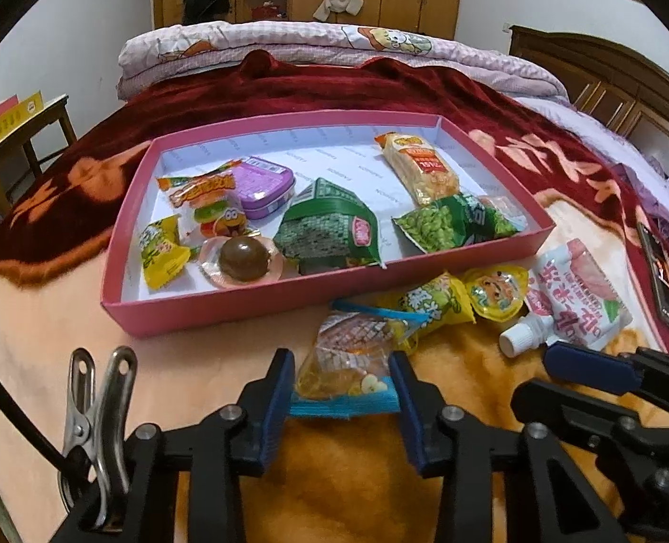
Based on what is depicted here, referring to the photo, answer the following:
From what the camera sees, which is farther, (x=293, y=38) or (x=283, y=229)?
(x=293, y=38)

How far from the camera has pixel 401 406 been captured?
87 mm

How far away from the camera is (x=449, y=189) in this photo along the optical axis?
195 mm

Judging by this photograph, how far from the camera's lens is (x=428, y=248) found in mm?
146

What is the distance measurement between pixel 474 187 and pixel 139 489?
283 millimetres

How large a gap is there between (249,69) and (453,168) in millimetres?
560

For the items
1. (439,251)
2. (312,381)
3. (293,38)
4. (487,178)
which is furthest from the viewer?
(293,38)

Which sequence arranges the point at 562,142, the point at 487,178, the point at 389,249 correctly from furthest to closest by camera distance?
the point at 562,142
the point at 487,178
the point at 389,249

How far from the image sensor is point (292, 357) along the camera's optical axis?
4.41 inches

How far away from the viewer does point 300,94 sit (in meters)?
0.411

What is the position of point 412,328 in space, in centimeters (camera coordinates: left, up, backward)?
(-3.3, -2.4, -11.8)

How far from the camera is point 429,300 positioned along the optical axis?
12.8 centimetres

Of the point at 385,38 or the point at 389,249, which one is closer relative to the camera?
the point at 389,249

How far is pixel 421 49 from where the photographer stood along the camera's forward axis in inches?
31.55

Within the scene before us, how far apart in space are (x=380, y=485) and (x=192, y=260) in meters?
0.149

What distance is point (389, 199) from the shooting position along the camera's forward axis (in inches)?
7.95

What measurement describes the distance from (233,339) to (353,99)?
0.429 metres

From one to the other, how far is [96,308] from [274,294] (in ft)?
0.390

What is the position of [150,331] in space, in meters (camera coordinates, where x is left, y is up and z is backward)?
(0.091, -0.029, -0.121)

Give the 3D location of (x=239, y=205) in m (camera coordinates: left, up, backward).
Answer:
(0.054, 0.038, -0.157)

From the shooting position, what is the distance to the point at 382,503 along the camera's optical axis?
88 mm

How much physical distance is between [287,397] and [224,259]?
3.10 inches

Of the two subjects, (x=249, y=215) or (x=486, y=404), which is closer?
(x=486, y=404)
